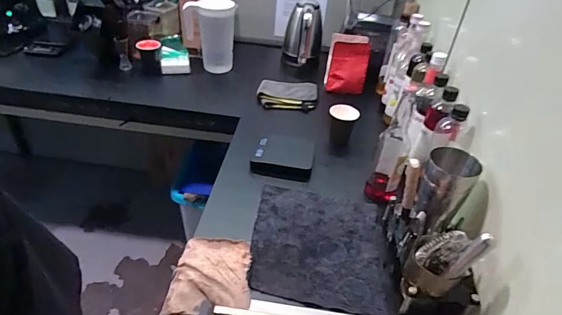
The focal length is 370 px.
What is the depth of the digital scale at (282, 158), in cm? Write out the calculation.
Edges: (251, 156), (313, 166)
Real size: about 16.3 cm
Size in the image = sqrt((313 - 251)^2 + (166 - 156)^2) = 63 px
Distance = focal length * real size / size in the image = 370 * 16.3 / 63 = 95.7 cm
